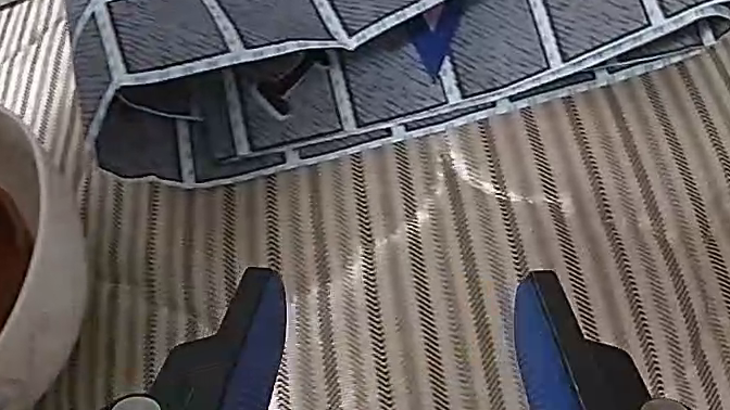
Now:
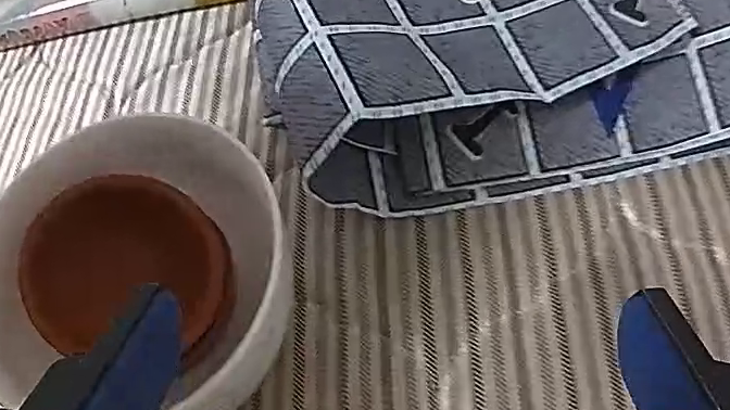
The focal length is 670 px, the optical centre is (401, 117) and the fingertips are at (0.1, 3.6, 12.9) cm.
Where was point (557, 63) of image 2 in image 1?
[365, 5]
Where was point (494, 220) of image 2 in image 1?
[306, 184]
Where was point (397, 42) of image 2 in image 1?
[182, 2]
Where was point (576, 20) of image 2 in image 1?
out of view
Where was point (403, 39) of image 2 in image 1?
out of view
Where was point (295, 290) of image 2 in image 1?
[101, 271]
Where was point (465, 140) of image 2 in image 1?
[271, 99]
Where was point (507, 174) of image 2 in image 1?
[320, 132]
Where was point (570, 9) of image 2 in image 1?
out of view
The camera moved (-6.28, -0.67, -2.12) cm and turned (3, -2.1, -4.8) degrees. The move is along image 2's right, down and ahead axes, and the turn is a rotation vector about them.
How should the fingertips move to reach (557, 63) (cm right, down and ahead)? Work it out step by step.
In image 1: (365, 5)
Lens distortion: small
With the camera's turn undone = (365, 5) rotated by (-3, 2.1, 4.8) degrees = (398, 39)
Shift in x = 398 - 557 = -159 px
Pixels from centre = 398 - 401 = -3 px
Depth = (focal length * move right - pixels from centre * move ahead) / shift = (670 * (-6.28) - (-3) * (-2.12)) / (-159) = (-4207.6 - 6.36) / (-159) = -4213.96 / (-159) = 26.5 cm
Right of the camera = (x - centre x) * depth / focal length = (557 - 401) * 26.5 / 670 = 6.2 cm
Down from the camera = (y - centre y) * depth / focal length = (63 - 117) * 26.5 / 670 = -2.1 cm
Offset = (right, down, depth) - fingertips = (6.2, -2.1, 26.5) - (0.1, 3.6, 12.9) = (6.1, -5.7, 13.6) cm
If I closed now, would that point be between the fingertips? no
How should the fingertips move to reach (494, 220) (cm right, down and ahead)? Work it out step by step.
In image 1: (306, 184)
Lens distortion: small
With the camera's turn undone = (306, 184) rotated by (-3, 2.1, 4.8) degrees = (324, 212)
Shift in x = 324 - 494 = -170 px
Pixels from centre = 324 - 401 = -77 px
Depth = (focal length * move right - pixels from centre * move ahead) / shift = (670 * (-6.28) - (-77) * (-2.12)) / (-170) = (-4207.6 - 163.24) / (-170) = -4370.84 / (-170) = 25.7 cm
Right of the camera = (x - centre x) * depth / focal length = (494 - 401) * 25.7 / 670 = 3.6 cm
Down from the camera = (y - centre y) * depth / focal length = (220 - 117) * 25.7 / 670 = 4.0 cm
Offset = (right, down, depth) - fingertips = (3.6, 4.0, 25.7) - (0.1, 3.6, 12.9) = (3.5, 0.4, 12.8) cm
If I closed now, would that point be between the fingertips? no
